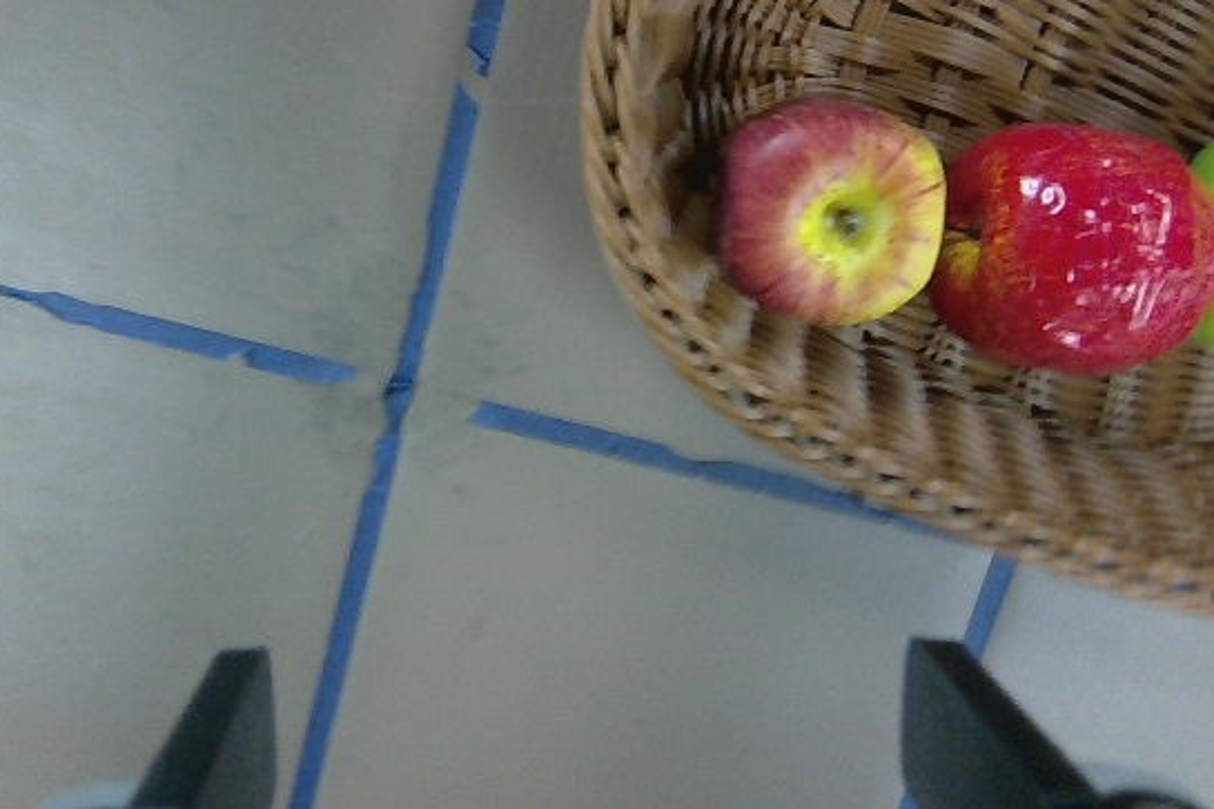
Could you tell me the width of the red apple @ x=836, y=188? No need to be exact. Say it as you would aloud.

Six centimetres.

